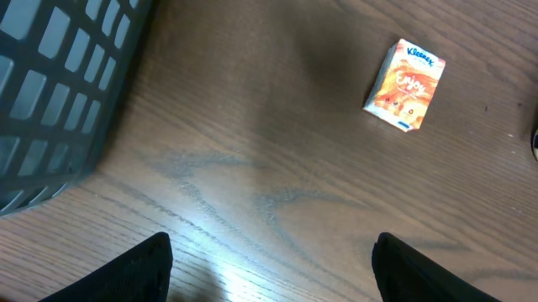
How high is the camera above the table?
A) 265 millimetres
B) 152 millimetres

A

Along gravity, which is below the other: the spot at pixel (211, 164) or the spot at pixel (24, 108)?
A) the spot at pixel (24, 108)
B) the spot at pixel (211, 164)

B

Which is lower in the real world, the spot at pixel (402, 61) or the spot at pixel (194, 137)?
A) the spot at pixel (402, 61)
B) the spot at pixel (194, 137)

B

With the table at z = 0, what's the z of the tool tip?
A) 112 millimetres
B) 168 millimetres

B

